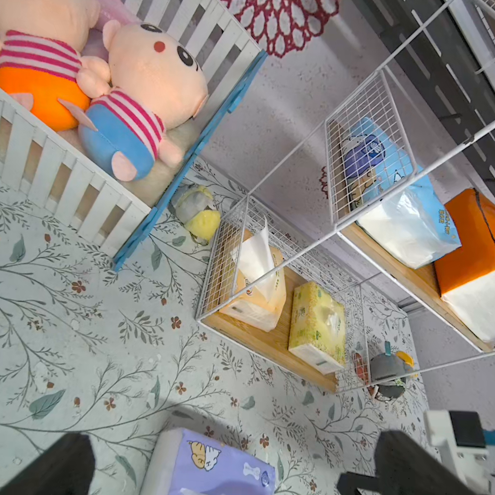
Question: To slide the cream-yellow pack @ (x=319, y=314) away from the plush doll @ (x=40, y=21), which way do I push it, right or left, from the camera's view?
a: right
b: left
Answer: a

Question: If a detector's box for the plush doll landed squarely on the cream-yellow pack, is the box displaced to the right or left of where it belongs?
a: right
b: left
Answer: a

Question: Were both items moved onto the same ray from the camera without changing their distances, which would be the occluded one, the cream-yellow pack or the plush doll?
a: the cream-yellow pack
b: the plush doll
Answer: a

